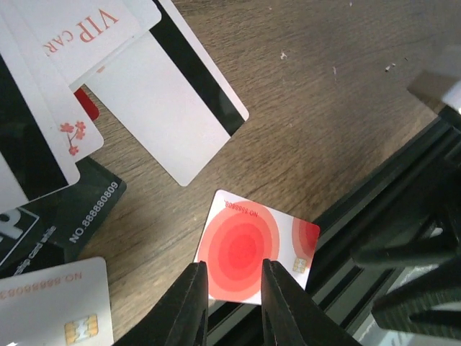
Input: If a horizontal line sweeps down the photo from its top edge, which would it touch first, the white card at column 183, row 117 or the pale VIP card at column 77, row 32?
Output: the pale VIP card
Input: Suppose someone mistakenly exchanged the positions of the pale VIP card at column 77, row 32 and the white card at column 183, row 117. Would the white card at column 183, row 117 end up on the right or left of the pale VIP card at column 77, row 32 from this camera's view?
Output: left
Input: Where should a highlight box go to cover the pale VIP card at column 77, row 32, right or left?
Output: left
